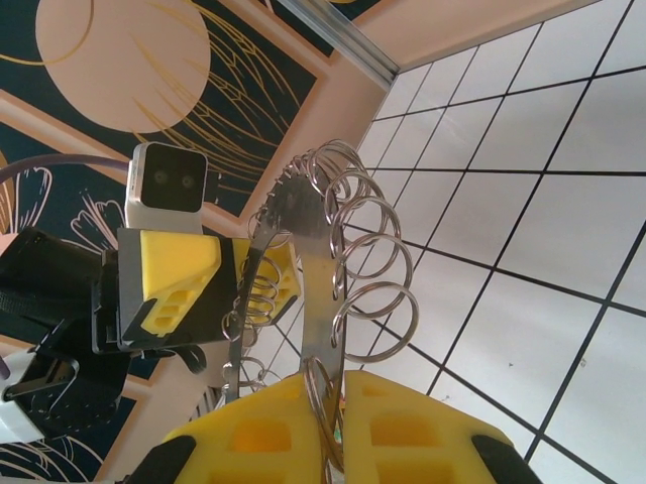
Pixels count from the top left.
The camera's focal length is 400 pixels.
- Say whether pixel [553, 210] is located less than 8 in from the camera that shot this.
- No
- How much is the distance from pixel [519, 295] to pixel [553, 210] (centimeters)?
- 8.0 cm
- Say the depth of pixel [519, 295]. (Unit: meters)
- 0.326 m
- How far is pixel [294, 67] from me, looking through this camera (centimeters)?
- 74.2 cm
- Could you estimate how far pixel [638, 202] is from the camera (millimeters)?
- 283 mm
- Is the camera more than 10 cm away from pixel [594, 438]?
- Yes
